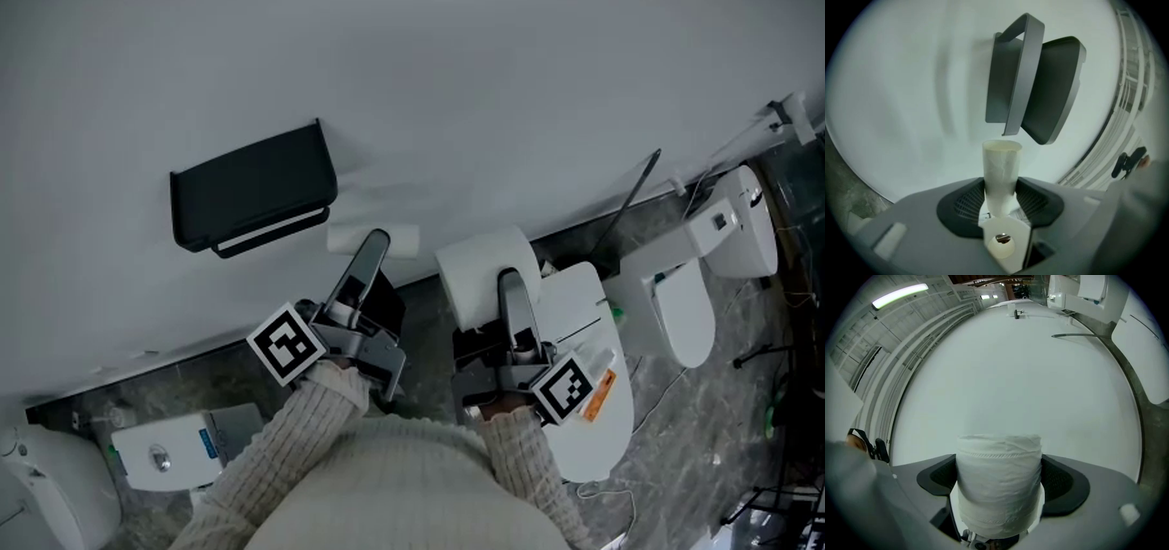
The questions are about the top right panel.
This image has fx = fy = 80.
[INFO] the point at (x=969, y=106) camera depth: 0.122 m
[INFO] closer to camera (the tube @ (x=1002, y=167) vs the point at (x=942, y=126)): the tube @ (x=1002, y=167)
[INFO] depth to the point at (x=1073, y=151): 0.331 m
